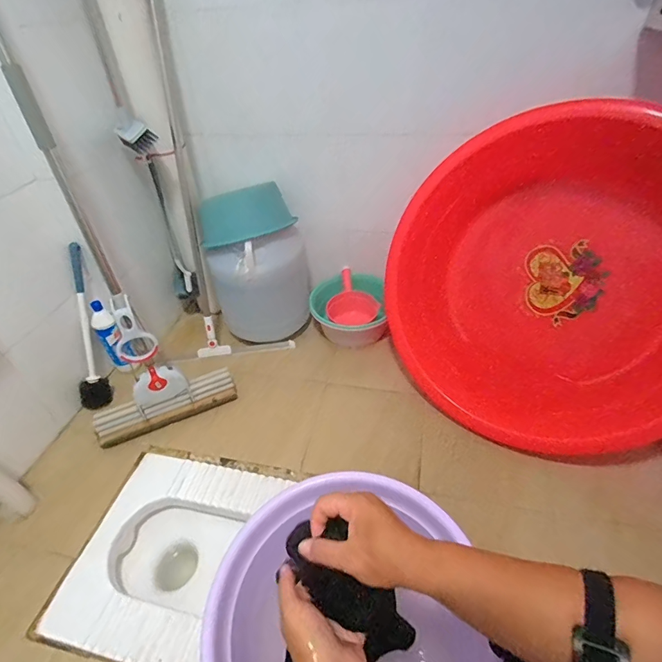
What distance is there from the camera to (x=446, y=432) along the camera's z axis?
108.4 centimetres

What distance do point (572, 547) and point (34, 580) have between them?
3.907 ft

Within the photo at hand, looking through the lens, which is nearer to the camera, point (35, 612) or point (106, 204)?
point (35, 612)

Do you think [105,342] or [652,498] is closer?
[652,498]

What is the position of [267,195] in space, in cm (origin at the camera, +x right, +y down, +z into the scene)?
(-19.3, -41.0, 121.4)

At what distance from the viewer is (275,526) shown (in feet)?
2.400

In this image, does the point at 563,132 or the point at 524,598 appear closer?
the point at 524,598

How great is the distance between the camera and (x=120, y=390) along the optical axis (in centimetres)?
127.5

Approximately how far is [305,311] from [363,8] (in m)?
0.844

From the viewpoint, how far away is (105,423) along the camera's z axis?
3.609ft

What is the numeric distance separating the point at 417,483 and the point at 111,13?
134.3cm

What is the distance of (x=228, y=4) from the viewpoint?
3.564 ft

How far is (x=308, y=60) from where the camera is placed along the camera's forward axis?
3.910 feet

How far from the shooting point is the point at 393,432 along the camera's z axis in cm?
107.9

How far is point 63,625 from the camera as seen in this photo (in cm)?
84.0

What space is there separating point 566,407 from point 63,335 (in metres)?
1.425

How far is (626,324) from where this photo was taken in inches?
41.35

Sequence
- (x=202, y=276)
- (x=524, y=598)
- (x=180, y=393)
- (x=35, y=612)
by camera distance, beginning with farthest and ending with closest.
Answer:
(x=202, y=276) → (x=180, y=393) → (x=35, y=612) → (x=524, y=598)

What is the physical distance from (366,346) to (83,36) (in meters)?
1.067

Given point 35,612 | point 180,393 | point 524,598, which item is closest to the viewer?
point 524,598

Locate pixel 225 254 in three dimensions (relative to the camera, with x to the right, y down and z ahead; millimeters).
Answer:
(-323, -235, 1231)

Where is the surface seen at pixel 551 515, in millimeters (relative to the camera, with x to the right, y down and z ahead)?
(509, 425, 930)

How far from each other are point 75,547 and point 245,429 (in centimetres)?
47.4
